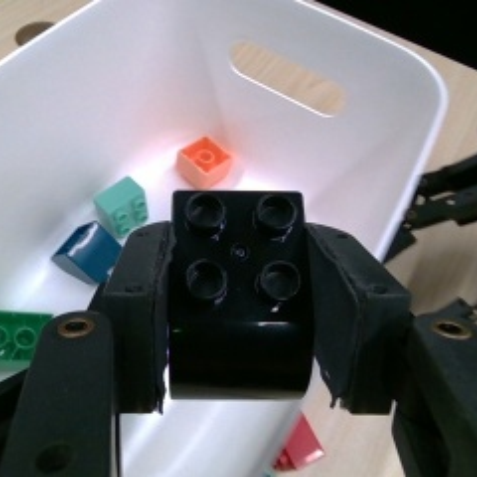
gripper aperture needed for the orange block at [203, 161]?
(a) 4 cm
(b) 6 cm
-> (a)
